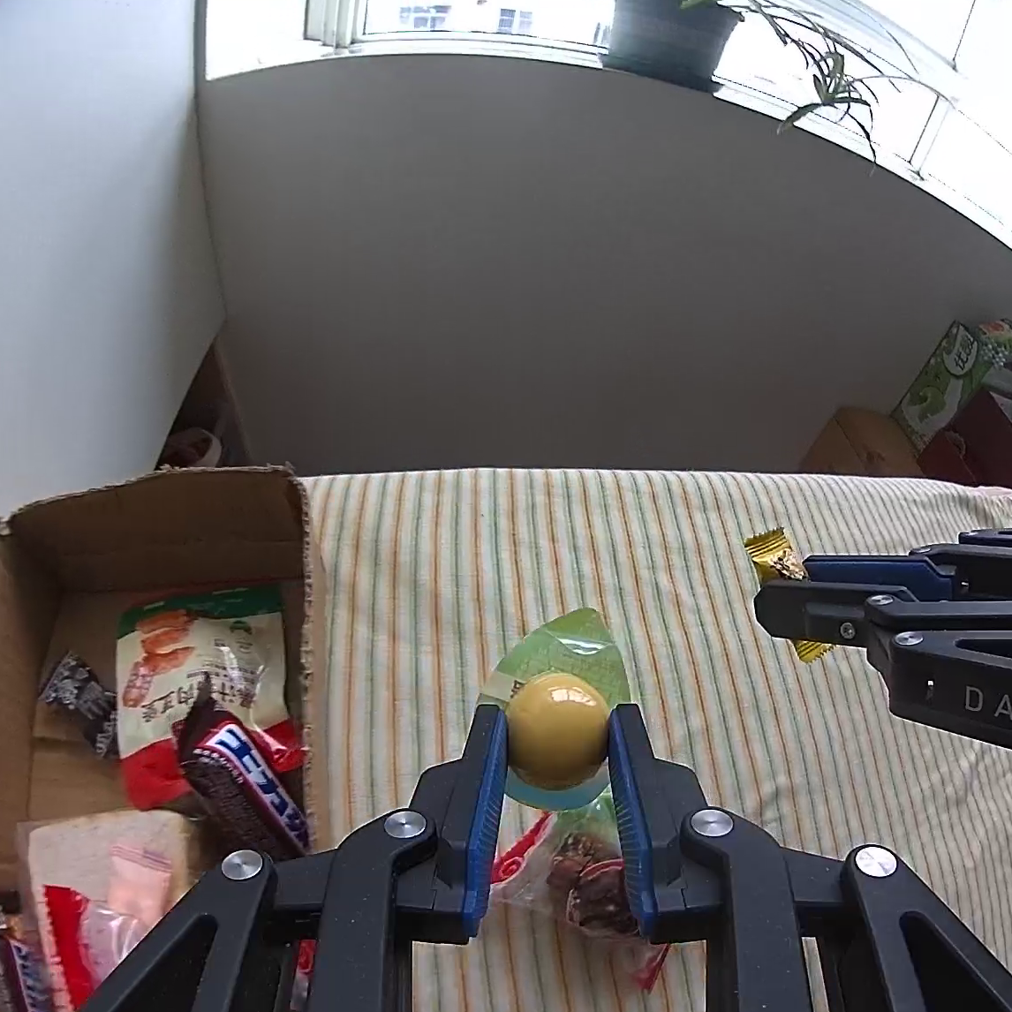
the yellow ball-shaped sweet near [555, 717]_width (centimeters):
2.1
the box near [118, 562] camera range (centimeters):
18.9
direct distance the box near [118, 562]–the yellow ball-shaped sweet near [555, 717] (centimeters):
21.8
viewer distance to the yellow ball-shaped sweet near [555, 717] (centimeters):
11.2
